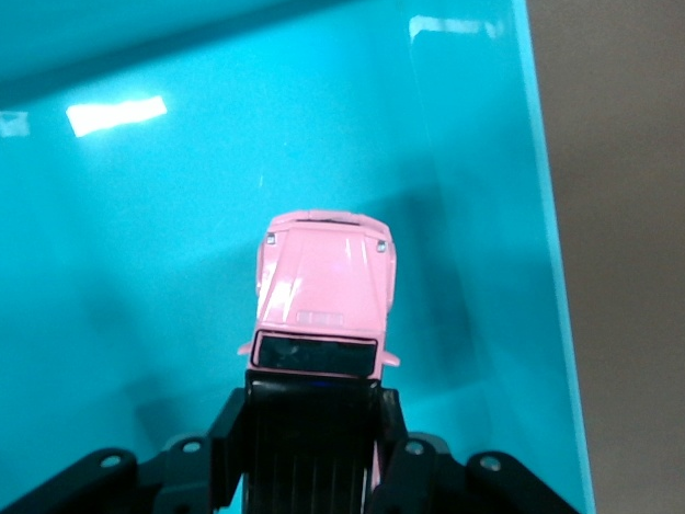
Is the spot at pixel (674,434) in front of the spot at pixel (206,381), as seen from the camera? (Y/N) N
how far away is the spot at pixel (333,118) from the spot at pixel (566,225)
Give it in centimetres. ~15.6cm
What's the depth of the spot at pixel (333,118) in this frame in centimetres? ~22.9cm
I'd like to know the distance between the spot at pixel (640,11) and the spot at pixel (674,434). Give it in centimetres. ~28.7cm
